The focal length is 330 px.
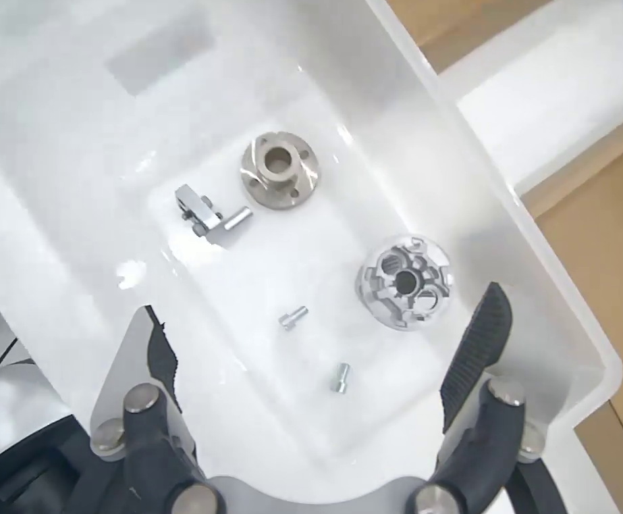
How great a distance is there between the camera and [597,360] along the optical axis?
16.2cm

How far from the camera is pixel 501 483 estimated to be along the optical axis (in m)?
0.061

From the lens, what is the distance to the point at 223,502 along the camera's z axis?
5.6cm

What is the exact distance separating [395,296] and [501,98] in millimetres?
200

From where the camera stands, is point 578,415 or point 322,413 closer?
point 578,415

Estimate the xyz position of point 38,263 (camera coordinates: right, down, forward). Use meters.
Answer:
(-0.196, 0.005, 0.236)

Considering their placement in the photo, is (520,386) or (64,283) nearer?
(520,386)

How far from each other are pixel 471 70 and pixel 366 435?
0.304 m

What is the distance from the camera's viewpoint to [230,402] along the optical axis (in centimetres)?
23.4

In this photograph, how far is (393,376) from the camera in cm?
24.2

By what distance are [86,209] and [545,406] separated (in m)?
0.285

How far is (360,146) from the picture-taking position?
9.91 inches

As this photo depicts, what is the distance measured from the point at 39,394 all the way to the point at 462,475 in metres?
0.715

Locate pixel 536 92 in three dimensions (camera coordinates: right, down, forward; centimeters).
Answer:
(18.9, -13.8, 25.9)

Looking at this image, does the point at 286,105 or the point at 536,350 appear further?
the point at 286,105

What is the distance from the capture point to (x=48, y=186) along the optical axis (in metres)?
0.239

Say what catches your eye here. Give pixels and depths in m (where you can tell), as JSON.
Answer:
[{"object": "pin", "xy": [239, 219], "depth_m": 0.235}, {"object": "clear plastic bin", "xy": [481, 140]}, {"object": "toothed round hub", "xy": [406, 289], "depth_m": 0.189}, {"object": "round flange", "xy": [278, 175], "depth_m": 0.229}]

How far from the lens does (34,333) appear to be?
232 mm
